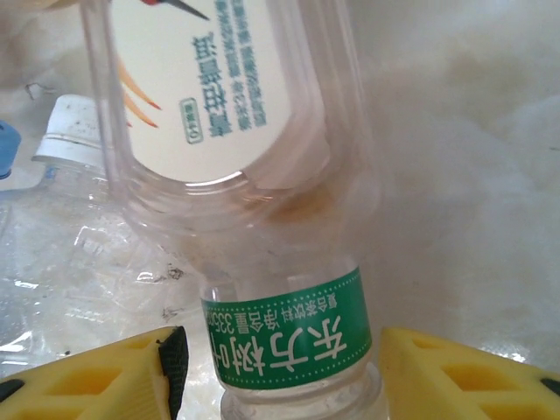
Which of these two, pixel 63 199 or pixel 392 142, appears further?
pixel 63 199

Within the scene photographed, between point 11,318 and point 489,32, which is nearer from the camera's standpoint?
point 489,32

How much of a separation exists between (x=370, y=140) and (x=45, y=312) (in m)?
0.15

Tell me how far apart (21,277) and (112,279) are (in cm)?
5.0

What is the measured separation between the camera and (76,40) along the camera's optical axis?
13.9 cm

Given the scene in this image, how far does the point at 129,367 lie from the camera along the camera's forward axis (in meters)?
0.07

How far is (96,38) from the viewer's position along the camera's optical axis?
13.7cm

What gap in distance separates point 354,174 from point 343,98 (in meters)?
0.03

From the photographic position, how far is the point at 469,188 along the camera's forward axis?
3.97 inches

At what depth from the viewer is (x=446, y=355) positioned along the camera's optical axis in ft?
0.24

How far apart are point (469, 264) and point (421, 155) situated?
0.04 meters

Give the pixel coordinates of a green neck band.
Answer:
(289, 337)

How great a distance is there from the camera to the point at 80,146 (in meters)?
0.10

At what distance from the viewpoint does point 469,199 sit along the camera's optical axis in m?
0.10

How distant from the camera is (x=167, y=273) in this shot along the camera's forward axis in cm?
13.0

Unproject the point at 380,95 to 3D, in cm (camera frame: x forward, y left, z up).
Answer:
(10.7, -3.1, 3.7)

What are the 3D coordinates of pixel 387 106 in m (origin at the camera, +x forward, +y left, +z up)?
(0.107, -0.033, 0.033)

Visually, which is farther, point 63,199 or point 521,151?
point 63,199
